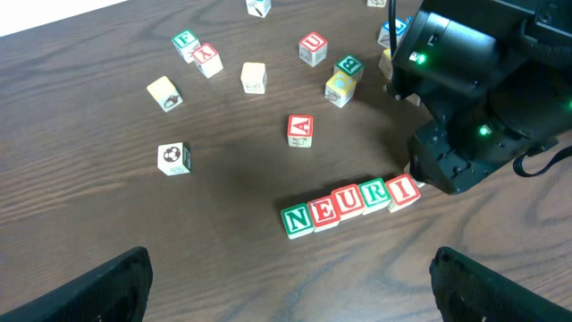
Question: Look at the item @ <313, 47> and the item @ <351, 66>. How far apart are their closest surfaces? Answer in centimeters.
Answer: 3.3 cm

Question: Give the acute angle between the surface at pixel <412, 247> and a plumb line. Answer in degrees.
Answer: 90 deg

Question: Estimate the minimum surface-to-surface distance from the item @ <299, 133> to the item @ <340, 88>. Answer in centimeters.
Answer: 4.9 cm

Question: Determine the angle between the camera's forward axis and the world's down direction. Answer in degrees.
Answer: 23 deg

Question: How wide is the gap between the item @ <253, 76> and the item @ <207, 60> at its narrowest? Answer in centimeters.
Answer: 4.5 cm

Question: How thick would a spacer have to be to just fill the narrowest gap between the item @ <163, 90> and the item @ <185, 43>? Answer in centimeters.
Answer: 5.1 cm

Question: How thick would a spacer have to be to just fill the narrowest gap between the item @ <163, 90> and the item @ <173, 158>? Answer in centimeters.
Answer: 6.9 cm

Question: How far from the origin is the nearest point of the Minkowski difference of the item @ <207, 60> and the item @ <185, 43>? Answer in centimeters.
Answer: 1.0 cm

